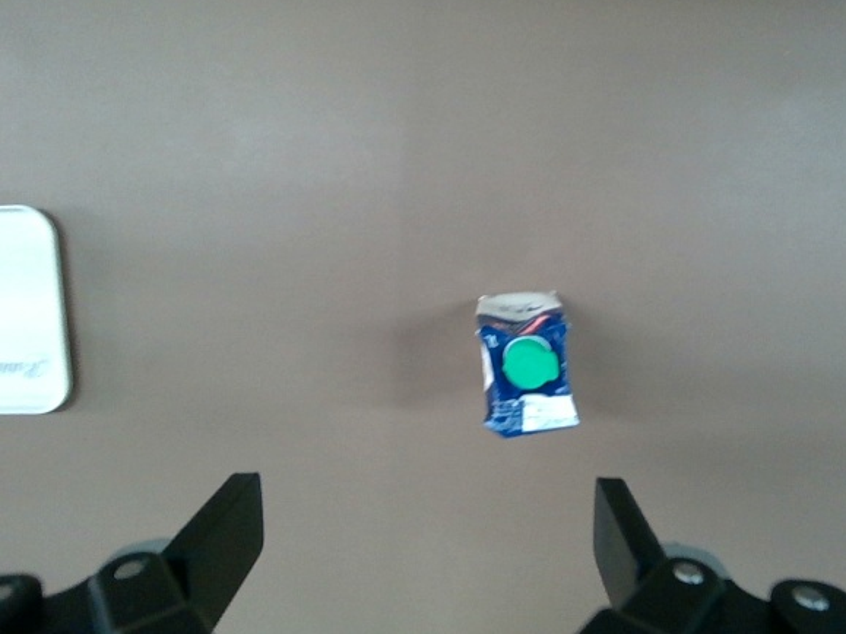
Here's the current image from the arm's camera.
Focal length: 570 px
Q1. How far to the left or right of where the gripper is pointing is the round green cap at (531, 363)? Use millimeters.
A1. Right: 53 millimeters

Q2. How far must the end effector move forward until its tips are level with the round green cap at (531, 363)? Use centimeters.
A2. Approximately 21.4 centimeters

